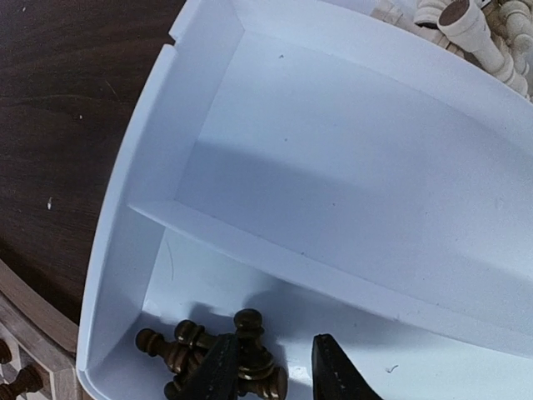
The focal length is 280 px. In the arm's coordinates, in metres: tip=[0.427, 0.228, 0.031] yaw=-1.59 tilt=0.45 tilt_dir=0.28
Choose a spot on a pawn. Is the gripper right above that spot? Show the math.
Pawn: at (256, 360)
Going straight down, the gripper lands at: (279, 332)
Offset right in the picture ≈ -0.008 m
Offset up in the picture ≈ -0.008 m
Picture right, in the arm's axes = (cos(yaw), sin(yaw)) = (cos(-1.59), sin(-1.59)) = (-0.019, -1.000)
Picture up, in the arm's axes = (-sin(yaw), cos(yaw)) = (1.000, -0.019)
Move = offset right × picture right + offset up × picture up = -0.008 × (-0.019, -1.000) + (-0.008) × (1.000, -0.019) = (-0.008, 0.008) m
Goal = tip + move = (0.427, 0.228) + (-0.008, 0.008) = (0.419, 0.236) m
Length of the move = √((-0.008)² + 0.008²) = 0.011 m
Lined up (within 0.02 m)? 0.011 < 0.02, so yes
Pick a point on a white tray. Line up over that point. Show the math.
White tray: at (321, 168)
Going straight down, the gripper lands at: (279, 332)
Offset right in the picture ≈ 0.017 m
Offset up in the picture ≈ 0.064 m
Picture right, in the arm's axes = (cos(yaw), sin(yaw)) = (cos(-1.59), sin(-1.59)) = (-0.019, -1.000)
Picture up, in the arm's axes = (-sin(yaw), cos(yaw)) = (1.000, -0.019)
Move = offset right × picture right + offset up × picture up = 0.017 × (-0.019, -1.000) + 0.064 × (1.000, -0.019) = (0.064, -0.018) m
Goal = tip + move = (0.427, 0.228) + (0.064, -0.018) = (0.491, 0.210) m
Length of the move = √(0.064² + (-0.018)²) = 0.066 m
Lined up to begin with (within 0.02 m)? 0.066 ≥ 0.02, so no
